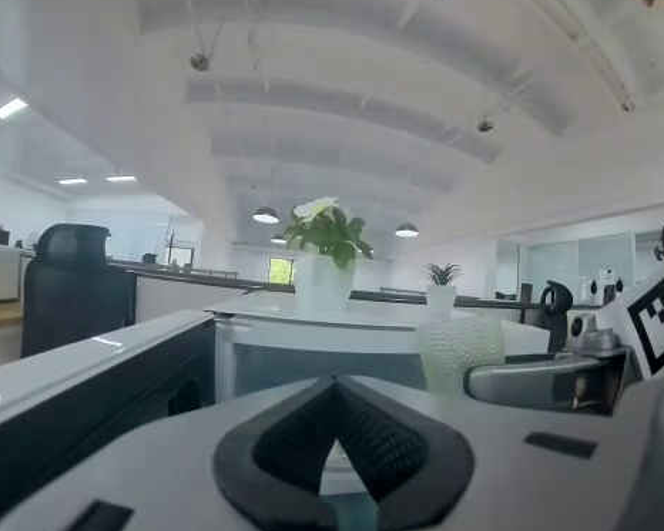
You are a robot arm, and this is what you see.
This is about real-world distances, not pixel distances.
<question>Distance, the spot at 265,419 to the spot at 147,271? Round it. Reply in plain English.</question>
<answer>Straight-line distance, the spot at 265,419 to the spot at 147,271: 90 cm.</answer>
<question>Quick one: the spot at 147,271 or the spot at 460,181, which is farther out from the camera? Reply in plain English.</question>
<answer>Measured from the camera, the farther of the spot at 460,181 and the spot at 147,271 is the spot at 460,181.</answer>
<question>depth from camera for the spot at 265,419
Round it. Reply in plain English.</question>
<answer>From where the picture was taken, the spot at 265,419 is about 6 cm away.</answer>
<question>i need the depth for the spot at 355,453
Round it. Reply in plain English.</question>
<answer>The distance between the camera and the spot at 355,453 comes out to 8 cm.</answer>
